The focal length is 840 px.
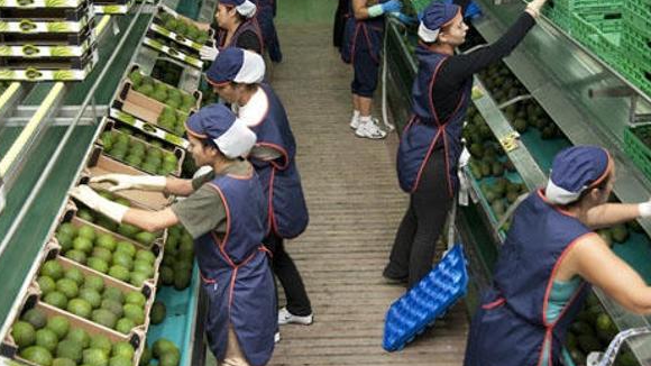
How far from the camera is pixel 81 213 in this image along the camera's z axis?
13.1 feet

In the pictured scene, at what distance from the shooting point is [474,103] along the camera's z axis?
610 cm

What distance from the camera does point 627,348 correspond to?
3688 millimetres

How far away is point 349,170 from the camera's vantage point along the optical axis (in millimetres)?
7776

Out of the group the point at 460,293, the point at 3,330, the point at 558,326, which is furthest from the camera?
the point at 460,293

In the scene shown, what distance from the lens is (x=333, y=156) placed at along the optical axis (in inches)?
317

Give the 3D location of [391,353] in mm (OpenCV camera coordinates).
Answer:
(409, 1061, 5258)

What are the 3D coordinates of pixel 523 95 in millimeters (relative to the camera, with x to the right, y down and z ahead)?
(1390, -611, 5961)

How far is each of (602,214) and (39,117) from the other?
262cm

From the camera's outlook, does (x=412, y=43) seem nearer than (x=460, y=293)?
No

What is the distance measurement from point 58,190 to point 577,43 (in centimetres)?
268

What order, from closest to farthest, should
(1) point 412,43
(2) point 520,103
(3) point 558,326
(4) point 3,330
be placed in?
1. (4) point 3,330
2. (3) point 558,326
3. (2) point 520,103
4. (1) point 412,43

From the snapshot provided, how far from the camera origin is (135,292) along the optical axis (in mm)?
3730

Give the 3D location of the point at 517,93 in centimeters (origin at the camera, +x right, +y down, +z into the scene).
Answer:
(141, -65, 622)

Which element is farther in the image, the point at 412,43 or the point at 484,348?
the point at 412,43

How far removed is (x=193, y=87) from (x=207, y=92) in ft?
1.66

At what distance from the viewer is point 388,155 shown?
8.07 meters

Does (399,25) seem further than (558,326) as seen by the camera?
Yes

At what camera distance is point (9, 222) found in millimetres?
3649

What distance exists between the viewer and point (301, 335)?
17.8 feet

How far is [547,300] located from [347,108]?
6156 mm

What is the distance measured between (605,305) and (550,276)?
672 millimetres

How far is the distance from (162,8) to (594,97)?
3903mm
